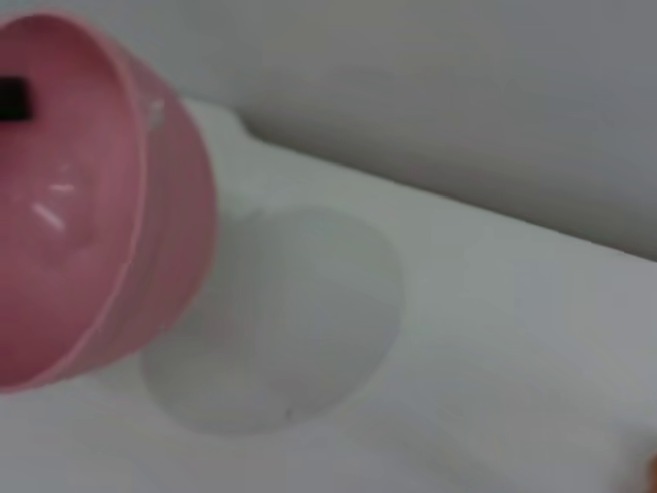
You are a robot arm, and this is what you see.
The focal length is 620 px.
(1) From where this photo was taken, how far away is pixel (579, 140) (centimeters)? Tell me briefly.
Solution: 34.0 cm or so.
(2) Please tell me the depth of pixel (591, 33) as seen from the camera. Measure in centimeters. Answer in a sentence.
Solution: I'd estimate 29.1 cm.
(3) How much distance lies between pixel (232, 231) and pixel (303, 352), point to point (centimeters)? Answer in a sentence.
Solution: It comes to 10.9 cm.
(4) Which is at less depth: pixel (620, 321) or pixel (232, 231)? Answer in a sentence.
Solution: That's pixel (620, 321).
